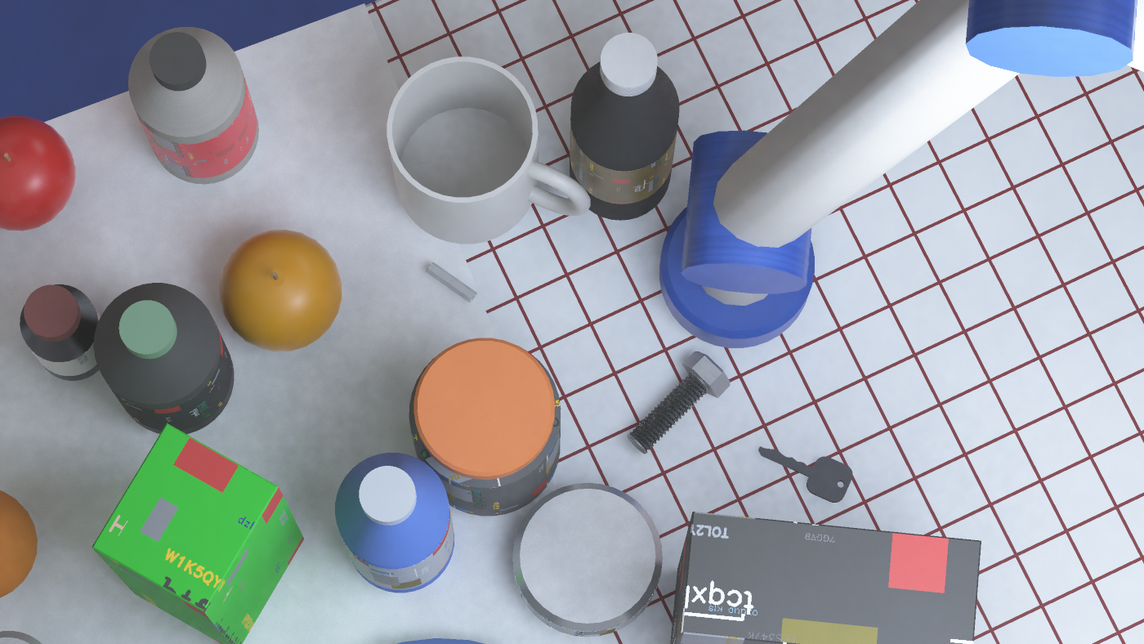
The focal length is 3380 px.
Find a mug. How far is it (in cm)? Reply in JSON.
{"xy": [471, 153], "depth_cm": 199.6}
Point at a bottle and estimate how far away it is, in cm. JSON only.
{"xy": [164, 358], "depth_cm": 184.8}
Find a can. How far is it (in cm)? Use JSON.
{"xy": [587, 559], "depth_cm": 191.5}
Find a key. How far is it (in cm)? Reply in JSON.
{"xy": [817, 474], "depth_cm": 196.0}
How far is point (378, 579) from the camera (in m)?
1.90
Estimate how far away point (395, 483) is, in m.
1.79
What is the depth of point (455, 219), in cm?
193.0
